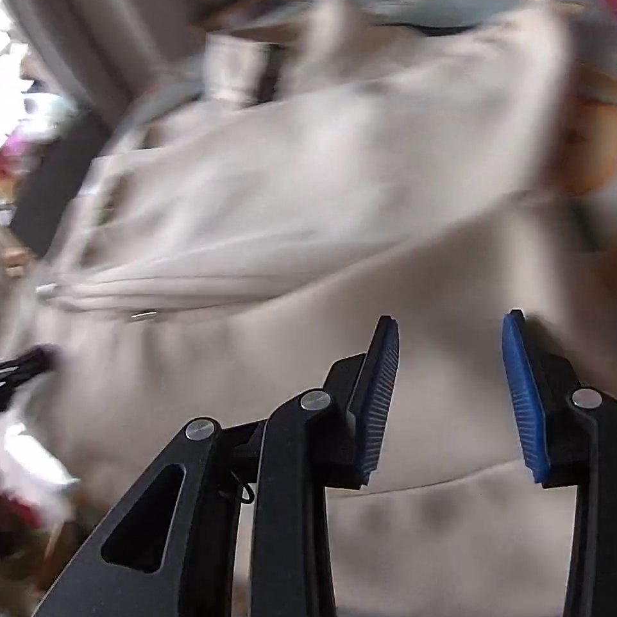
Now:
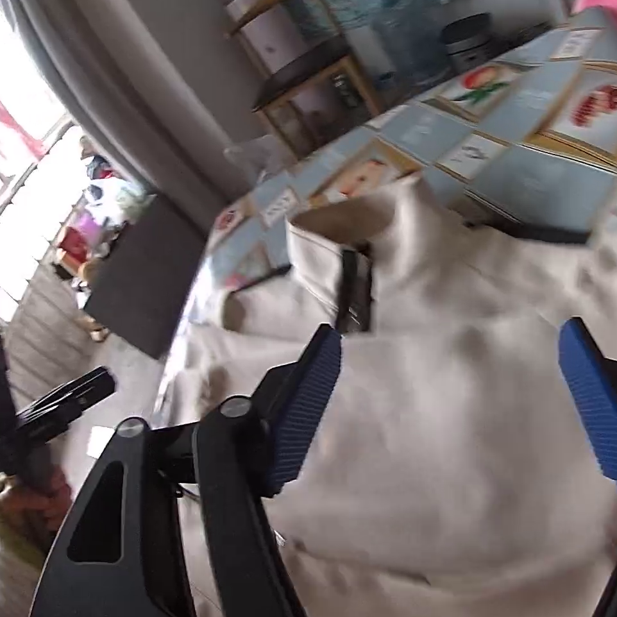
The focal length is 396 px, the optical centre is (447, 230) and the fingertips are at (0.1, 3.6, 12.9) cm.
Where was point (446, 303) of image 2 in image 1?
[354, 77]
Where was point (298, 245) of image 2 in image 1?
[215, 58]
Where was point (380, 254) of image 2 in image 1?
[294, 50]
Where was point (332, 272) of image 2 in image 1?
[245, 66]
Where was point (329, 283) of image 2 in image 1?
[241, 78]
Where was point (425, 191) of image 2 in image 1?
[349, 2]
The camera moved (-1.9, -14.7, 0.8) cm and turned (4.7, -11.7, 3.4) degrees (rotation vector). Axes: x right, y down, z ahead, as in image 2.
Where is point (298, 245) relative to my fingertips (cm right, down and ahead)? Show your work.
Same point in image 1: (215, 58)
Lens distortion: too large to triangulate
Estimated depth ≈ 35.7 cm
Right of the camera ≈ -14.1 cm
Down from the camera ≈ 1.4 cm
Offset = (right, down, depth) − fingertips = (-14.1, 1.4, 35.7) − (0.1, 3.6, 12.9) = (-14.2, -2.2, 22.8) cm
Between the fingers? no
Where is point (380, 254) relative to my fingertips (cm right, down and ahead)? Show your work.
Same point in image 1: (294, 50)
Lens distortion: too large to triangulate
Estimated depth ≈ 33.9 cm
Right of the camera = (x − centre x) × depth ÷ focal length = (380 − 447) × 33.9 ÷ 396 = -5.7 cm
Down from the camera = (y − centre y) × depth ÷ focal length = (254 − 230) × 33.9 ÷ 396 = 2.1 cm
Offset = (right, down, depth) − fingertips = (-5.7, 2.1, 33.9) − (0.1, 3.6, 12.9) = (-5.8, -1.5, 21.0) cm
Between the fingers? no
